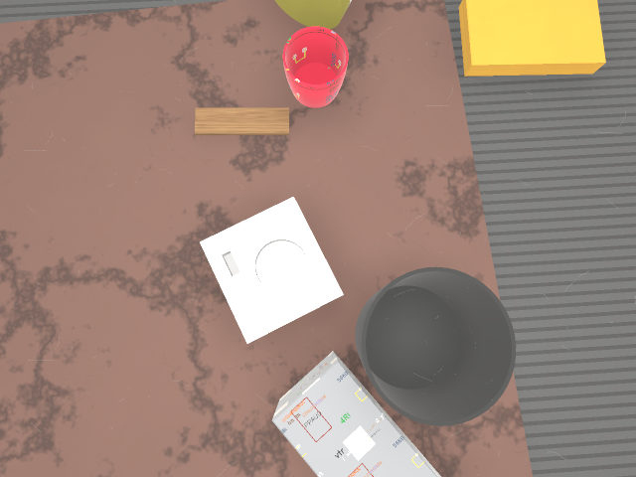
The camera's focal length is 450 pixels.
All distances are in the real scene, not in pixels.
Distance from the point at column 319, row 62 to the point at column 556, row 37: 19.8 centimetres
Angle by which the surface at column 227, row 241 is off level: 0°
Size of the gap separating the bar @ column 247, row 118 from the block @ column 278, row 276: 6.6 centimetres
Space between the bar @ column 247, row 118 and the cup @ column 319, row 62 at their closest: 1.0 centimetres
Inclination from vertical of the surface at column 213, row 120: 90°
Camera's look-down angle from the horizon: 81°
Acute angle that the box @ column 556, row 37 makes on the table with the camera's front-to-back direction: 84°
